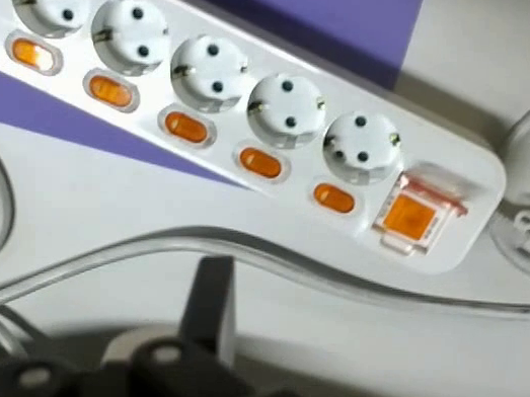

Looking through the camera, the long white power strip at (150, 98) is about 38.1 cm away.
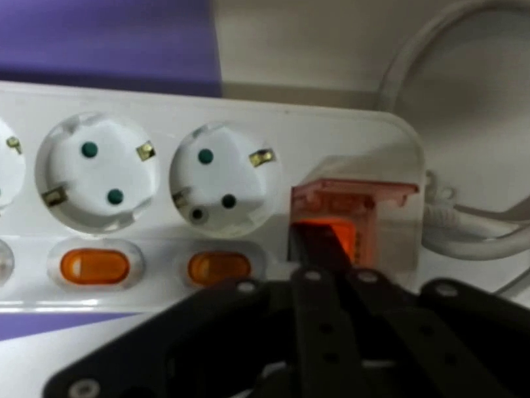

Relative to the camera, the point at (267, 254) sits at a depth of 17.0 cm.
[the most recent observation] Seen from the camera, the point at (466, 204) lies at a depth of 23.7 cm.
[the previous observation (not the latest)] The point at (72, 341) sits 47.6 cm from the camera.
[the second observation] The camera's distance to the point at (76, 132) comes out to 16.1 cm.
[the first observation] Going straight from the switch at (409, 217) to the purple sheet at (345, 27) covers 10.5 cm.
